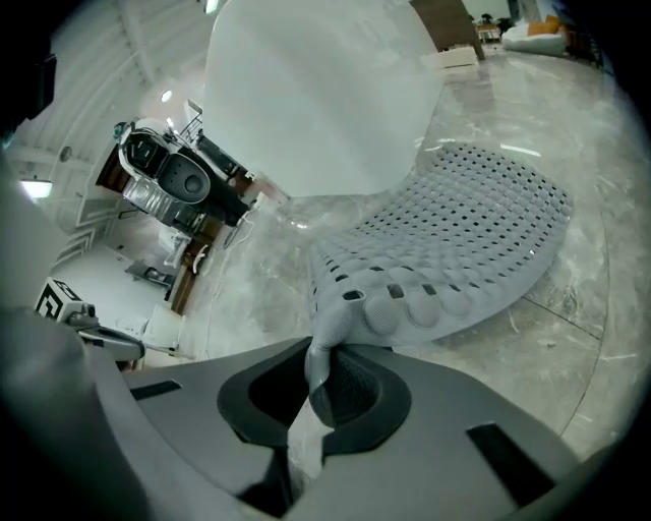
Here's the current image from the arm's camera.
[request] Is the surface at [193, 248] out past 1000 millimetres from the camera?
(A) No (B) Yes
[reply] (B)
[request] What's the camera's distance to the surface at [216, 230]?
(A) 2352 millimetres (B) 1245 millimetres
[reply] (A)
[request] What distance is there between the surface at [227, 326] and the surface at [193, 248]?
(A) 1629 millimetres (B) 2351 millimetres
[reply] (B)
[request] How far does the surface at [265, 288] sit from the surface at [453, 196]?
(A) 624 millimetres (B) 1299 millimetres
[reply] (A)
